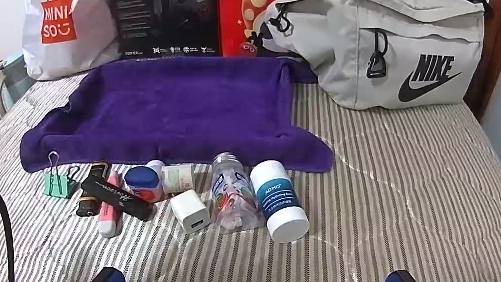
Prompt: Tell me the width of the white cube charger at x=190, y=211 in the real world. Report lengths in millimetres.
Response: approx. 27 millimeters

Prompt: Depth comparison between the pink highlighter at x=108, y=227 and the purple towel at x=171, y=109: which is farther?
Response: the purple towel

